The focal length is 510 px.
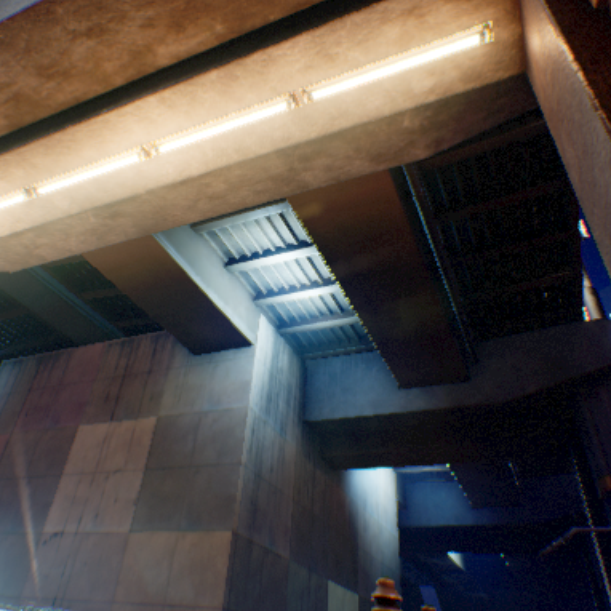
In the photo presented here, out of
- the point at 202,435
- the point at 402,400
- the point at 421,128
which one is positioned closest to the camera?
the point at 421,128

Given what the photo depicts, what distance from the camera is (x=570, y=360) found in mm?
15206

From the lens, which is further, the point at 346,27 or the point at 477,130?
the point at 477,130

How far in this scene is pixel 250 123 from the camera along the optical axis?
6946 mm

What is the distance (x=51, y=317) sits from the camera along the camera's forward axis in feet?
58.6

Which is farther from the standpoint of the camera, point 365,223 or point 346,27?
point 365,223

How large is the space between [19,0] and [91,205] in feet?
10.6

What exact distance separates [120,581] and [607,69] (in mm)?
14035

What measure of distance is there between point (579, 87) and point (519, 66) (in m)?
2.83

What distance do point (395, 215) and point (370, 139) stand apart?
109 inches

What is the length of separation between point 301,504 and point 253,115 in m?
12.8

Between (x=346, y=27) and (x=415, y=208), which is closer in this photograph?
(x=346, y=27)

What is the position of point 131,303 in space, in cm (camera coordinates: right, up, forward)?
(-577, 16, 1673)

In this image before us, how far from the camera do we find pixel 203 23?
6.38 m

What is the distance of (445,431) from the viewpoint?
17004mm

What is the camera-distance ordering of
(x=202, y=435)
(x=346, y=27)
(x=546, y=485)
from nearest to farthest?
(x=346, y=27) < (x=202, y=435) < (x=546, y=485)

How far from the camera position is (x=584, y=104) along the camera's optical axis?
3692 mm

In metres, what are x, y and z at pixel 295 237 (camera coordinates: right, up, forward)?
(-0.30, 1.86, 13.41)

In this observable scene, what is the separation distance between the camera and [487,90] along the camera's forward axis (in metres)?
7.39

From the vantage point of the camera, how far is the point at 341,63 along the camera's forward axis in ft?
20.2

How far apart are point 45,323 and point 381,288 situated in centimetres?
1229

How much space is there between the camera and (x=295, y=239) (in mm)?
13414

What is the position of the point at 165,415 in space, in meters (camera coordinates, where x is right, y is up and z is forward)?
(-4.10, -3.08, 15.08)
